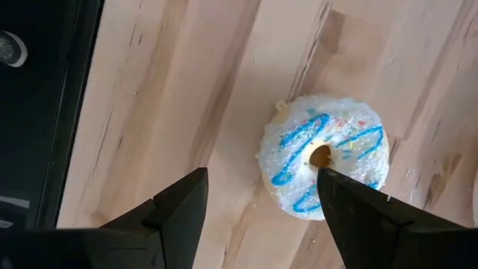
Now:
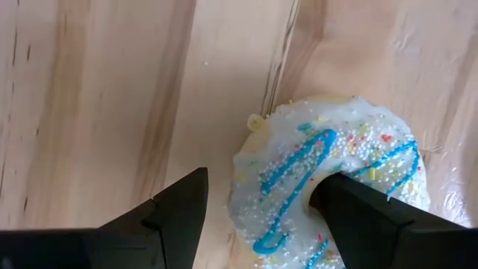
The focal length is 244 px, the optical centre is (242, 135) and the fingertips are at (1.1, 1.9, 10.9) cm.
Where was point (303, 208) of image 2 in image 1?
[305, 160]
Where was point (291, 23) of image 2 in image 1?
[316, 39]
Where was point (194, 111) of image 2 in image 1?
[242, 93]
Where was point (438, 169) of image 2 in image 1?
[403, 150]
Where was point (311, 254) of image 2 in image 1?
[306, 189]
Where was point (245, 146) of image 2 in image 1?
[272, 120]
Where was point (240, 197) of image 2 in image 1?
[267, 148]
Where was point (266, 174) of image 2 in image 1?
[284, 136]
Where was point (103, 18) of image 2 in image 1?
[192, 22]
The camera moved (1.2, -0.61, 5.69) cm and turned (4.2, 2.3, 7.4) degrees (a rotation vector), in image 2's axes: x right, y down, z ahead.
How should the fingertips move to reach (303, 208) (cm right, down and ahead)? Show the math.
Match in image 1: (305, 160)
Lens distortion: small
Without the rotation = (305, 160) rotated by (-4.2, -2.3, -7.4) degrees = (299, 170)
Disparity in y = 170 - 208 = -38 px
Pixels from centre = 170 - 135 = 35 px
Depth = (focal length * move down - pixels from centre * move ahead) / disparity = (244 * (-0.61) - 35 * 5.69) / (-38) = (-148.84 - 199.15) / (-38) = -347.99 / (-38) = 9.2 cm
Right of the camera = (x - centre x) * depth / focal length = (303 - 242) * 9.2 / 244 = 2.3 cm
Down from the camera = (y - centre y) * depth / focal length = (208 - 135) * 9.2 / 244 = 2.8 cm
Offset = (right, down, depth) - fingertips = (2.3, 2.8, 9.2) - (1.1, 1.9, 10.9) = (1.2, 0.9, -1.7) cm
Would the fingertips close on that exact spot? yes
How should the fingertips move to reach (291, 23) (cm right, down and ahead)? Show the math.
Match in image 1: (316, 39)
Lens distortion: small
Without the rotation = (316, 39) rotated by (-4.2, -2.3, -7.4) degrees = (292, 52)
Disparity in y = 52 - 23 = 29 px
Pixels from centre = 52 - 135 = -83 px
Depth = (focal length * move down - pixels from centre * move ahead) / disparity = (244 * (-0.61) - (-83) * 5.69) / 29 = (-148.84 - (-472.27)) / 29 = 323.43 / 29 = 11.2 cm
Right of the camera = (x - centre x) * depth / focal length = (291 - 242) * 11.2 / 244 = 2.2 cm
Down from the camera = (y - centre y) * depth / focal length = (23 - 135) * 11.2 / 244 = -5.1 cm
Offset = (right, down, depth) - fingertips = (2.2, -5.1, 11.2) - (1.1, 1.9, 10.9) = (1.1, -7.0, 0.3) cm
Would the fingertips close on that exact spot? no
